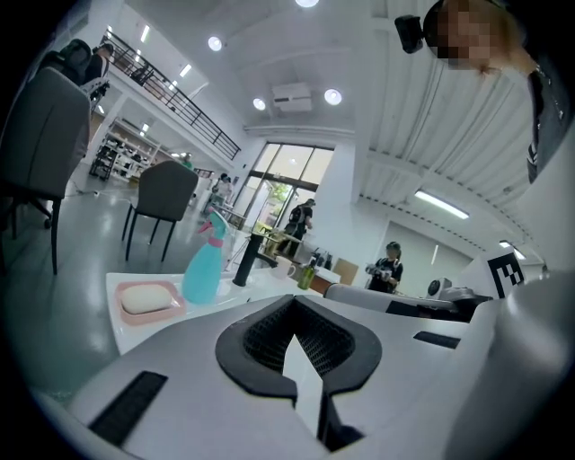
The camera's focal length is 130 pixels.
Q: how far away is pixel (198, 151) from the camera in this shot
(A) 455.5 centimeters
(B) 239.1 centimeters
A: (A) 455.5 centimeters
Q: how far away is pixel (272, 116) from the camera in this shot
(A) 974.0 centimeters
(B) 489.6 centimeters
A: (B) 489.6 centimeters
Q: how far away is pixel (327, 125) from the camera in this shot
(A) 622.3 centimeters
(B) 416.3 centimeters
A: (B) 416.3 centimeters
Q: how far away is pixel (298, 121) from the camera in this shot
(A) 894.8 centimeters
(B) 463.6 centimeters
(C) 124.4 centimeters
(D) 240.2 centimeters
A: (B) 463.6 centimeters
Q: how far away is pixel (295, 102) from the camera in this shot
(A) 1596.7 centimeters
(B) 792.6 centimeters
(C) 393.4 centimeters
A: (C) 393.4 centimeters
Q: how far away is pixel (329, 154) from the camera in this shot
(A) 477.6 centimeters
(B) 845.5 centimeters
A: (A) 477.6 centimeters
